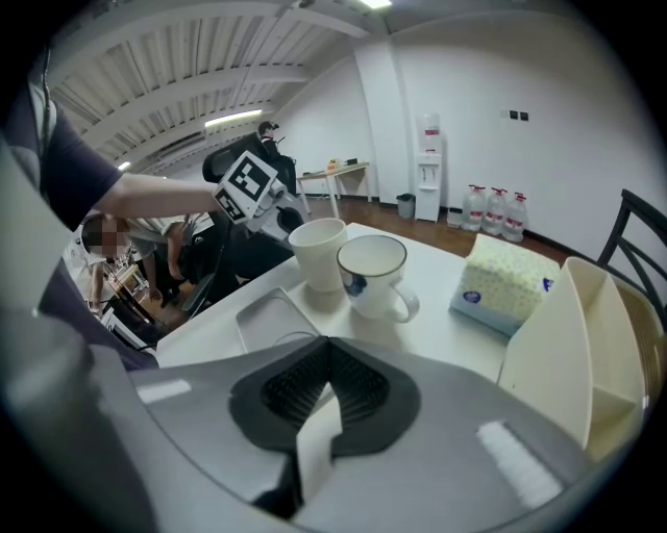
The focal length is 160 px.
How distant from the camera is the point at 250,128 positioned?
3885mm

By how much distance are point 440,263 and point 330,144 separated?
3347 millimetres

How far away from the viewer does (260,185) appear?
8.23 inches

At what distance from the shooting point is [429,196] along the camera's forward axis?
162.8cm

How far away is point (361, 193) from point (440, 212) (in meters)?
1.480

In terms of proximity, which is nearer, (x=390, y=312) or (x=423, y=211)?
(x=390, y=312)

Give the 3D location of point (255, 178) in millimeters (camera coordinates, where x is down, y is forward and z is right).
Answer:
(-123, 202, -112)

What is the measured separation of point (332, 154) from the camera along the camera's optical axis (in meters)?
2.773

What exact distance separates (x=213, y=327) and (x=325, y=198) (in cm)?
366.7

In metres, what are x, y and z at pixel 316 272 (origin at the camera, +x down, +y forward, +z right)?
(0.016, 0.235, -0.024)

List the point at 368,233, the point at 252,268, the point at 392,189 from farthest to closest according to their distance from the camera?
the point at 392,189 → the point at 252,268 → the point at 368,233

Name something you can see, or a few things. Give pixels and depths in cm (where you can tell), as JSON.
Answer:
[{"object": "yellow tissue pack", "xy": [505, 284]}, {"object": "grey rectangular tray", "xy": [269, 318], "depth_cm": 22.5}, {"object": "cream dish rack", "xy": [584, 345]}]

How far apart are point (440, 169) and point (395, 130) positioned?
2.783ft

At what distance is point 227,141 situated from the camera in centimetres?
376.9

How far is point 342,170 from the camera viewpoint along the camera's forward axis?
7.022 feet

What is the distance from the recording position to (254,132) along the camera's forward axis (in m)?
0.536

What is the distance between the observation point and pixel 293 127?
3.009 m

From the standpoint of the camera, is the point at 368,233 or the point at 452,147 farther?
the point at 452,147
